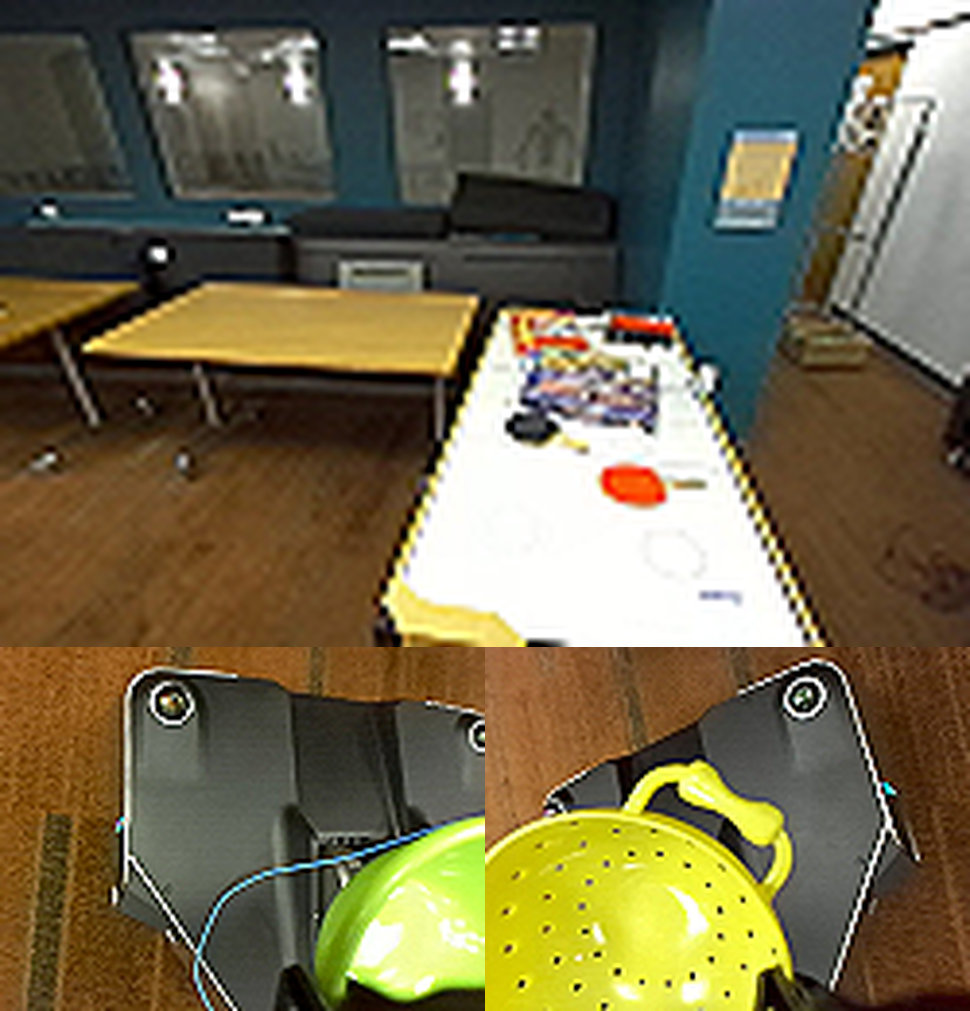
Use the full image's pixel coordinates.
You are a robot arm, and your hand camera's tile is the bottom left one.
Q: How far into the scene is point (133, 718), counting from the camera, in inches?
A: 17.2 inches.
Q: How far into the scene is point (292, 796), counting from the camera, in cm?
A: 46.8 centimetres.
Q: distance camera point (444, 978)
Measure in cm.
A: 13.5 centimetres.
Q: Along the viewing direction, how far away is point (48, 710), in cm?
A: 67.2 centimetres.
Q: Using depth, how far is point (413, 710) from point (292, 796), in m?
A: 0.292 metres.
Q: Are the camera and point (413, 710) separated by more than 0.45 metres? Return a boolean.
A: True
